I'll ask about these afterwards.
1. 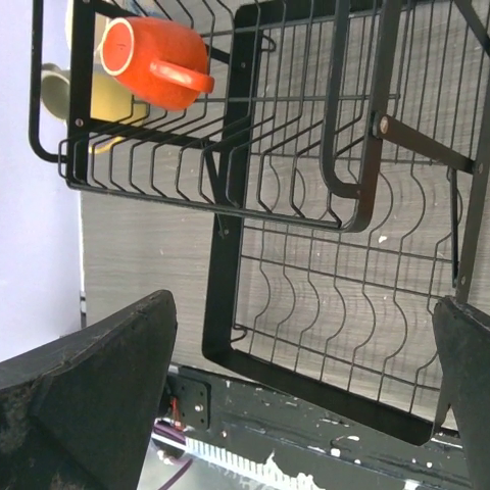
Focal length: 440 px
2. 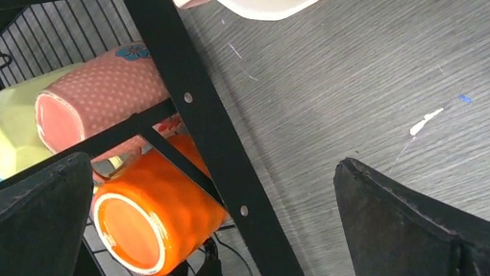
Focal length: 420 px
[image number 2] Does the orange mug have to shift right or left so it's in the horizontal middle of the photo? Right.
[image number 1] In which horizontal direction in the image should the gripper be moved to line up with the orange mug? Left.
